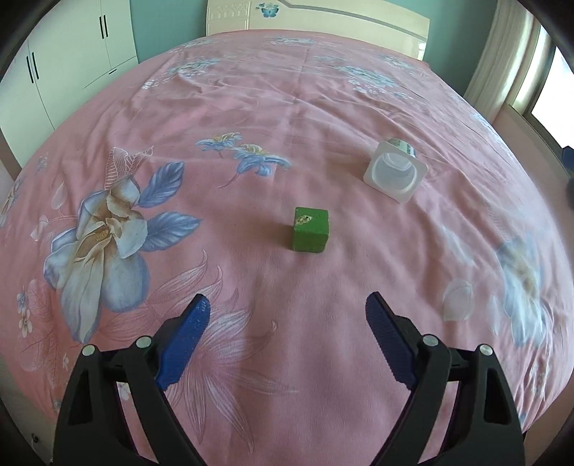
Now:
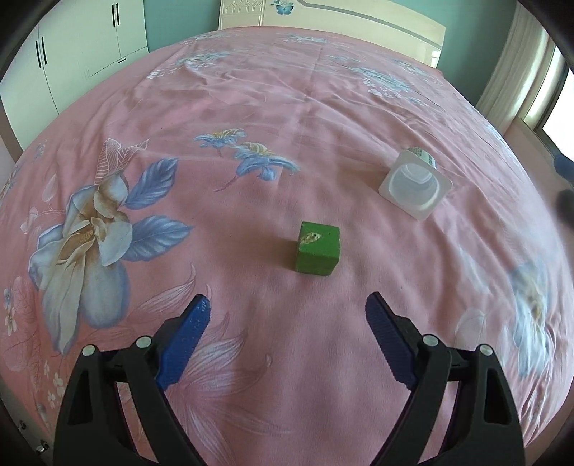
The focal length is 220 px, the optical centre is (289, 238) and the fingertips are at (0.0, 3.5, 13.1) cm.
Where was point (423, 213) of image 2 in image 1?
[404, 196]
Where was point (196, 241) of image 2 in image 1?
[206, 230]
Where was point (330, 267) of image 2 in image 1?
[322, 244]
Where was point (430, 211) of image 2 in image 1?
[411, 194]
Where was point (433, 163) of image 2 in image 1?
[411, 151]
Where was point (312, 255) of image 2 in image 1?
[305, 233]
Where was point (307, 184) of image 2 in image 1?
[299, 177]
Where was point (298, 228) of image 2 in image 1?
[293, 213]
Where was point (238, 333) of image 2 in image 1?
[246, 305]
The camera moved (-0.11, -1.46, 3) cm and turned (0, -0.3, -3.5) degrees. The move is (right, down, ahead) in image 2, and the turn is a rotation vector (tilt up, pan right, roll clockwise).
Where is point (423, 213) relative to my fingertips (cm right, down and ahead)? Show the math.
Same point in image 1: (404, 196)
Lens distortion: too large to triangulate
Estimated depth ≈ 20.3 cm
Right of the camera ≈ 14.4 cm
Down from the camera ≈ -2.7 cm
Offset = (right, down, depth) − fingertips = (14.4, -2.7, 20.3) − (0.0, 3.5, 13.1) = (14.4, -6.2, 7.2) cm
Between the fingers? no
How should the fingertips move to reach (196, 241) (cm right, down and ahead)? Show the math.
Same point in image 1: (206, 230)
Lens distortion: small
Without the rotation = (206, 230) rotated by (0, 0.3, 3.5) degrees = (208, 225)
Shift in y = 225 − 241 = -16 px
Pixels from centre = 225 − 238 = -13 px
Depth = (focal length × move down − pixels from centre × move ahead) / shift = (220 × (-1.46) − (-13) × 3) / (-16) = (-321.2 − (-39)) / (-16) = -282.2 / (-16) = 17.6 cm
Right of the camera ≈ -7.9 cm
Down from the camera ≈ 0.2 cm
Offset = (right, down, depth) − fingertips = (-7.9, 0.2, 17.6) − (0.0, 3.5, 13.1) = (-7.9, -3.3, 4.5) cm
Between the fingers? no
